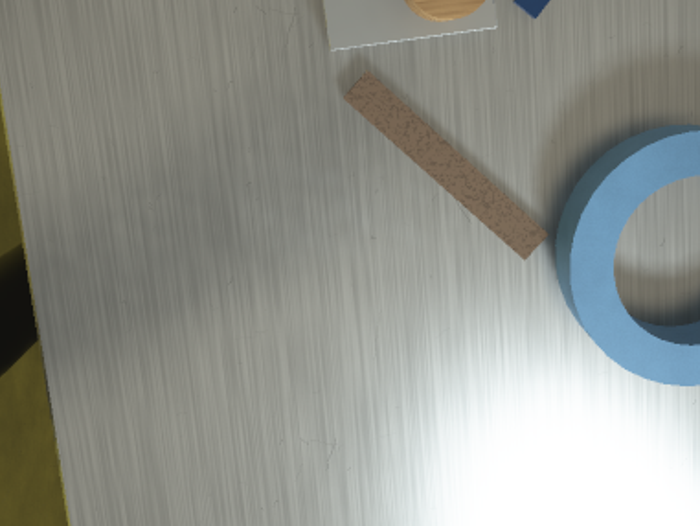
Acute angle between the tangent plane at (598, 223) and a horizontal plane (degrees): 0
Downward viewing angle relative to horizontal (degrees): 74
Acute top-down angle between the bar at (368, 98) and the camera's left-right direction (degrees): 41
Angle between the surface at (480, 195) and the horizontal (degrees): 0
